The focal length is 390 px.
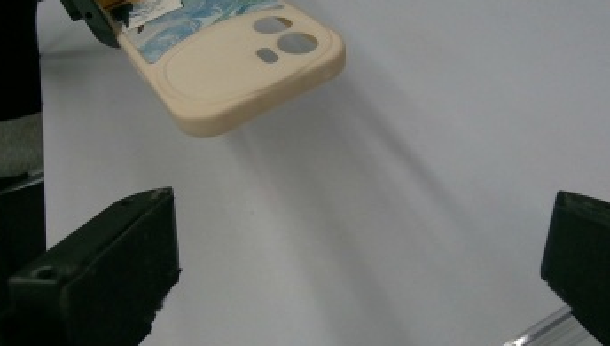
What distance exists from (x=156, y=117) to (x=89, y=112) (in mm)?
71

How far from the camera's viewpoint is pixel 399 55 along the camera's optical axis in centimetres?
31.4

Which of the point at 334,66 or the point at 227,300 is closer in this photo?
the point at 334,66

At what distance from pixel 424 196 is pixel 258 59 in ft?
0.445

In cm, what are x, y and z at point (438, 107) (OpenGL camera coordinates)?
(9.7, 4.7, -27.5)

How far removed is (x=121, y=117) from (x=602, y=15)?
406 millimetres

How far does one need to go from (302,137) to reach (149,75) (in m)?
0.136

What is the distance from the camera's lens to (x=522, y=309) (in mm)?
189

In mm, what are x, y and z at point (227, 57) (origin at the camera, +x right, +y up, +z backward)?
(-32, 48, -162)

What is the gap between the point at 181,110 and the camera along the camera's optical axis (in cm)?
14.5

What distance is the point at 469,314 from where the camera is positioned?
0.192 metres

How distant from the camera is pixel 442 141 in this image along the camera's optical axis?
25.7 centimetres

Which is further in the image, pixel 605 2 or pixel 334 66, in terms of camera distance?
pixel 605 2

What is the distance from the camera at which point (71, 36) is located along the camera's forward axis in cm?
43.2

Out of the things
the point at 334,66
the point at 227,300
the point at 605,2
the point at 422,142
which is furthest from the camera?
the point at 605,2

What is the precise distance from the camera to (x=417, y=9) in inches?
13.63

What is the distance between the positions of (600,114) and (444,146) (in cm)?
10.5

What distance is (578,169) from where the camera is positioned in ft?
0.743

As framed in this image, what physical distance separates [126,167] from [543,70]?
32.2cm

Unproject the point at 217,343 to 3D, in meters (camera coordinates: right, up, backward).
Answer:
(-0.047, -0.092, -0.209)

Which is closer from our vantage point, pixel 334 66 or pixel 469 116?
pixel 334 66

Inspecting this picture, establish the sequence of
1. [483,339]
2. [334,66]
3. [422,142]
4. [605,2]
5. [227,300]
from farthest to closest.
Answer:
1. [605,2]
2. [422,142]
3. [227,300]
4. [483,339]
5. [334,66]

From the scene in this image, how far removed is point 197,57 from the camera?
16.5cm
